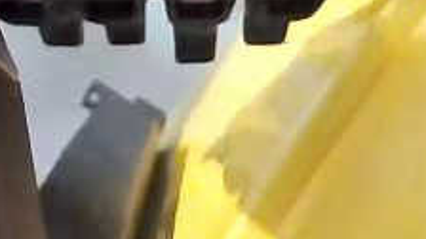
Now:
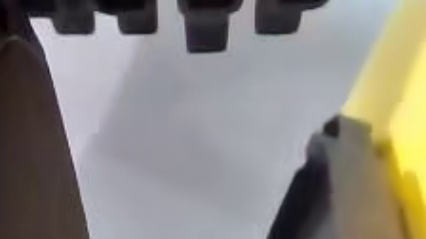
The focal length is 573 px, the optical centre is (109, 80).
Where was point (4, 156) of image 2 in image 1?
on the gripper
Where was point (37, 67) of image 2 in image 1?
on the gripper
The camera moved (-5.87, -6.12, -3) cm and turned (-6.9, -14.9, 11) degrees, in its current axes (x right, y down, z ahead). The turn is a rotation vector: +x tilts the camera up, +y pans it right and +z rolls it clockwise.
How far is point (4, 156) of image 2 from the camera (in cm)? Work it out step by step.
Same point in image 1: it moves with the camera, so can't triangulate
Depth ≈ 6.4 cm
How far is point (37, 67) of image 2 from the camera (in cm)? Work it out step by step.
Same point in image 1: it moves with the camera, so can't triangulate
Depth ≈ 7.3 cm
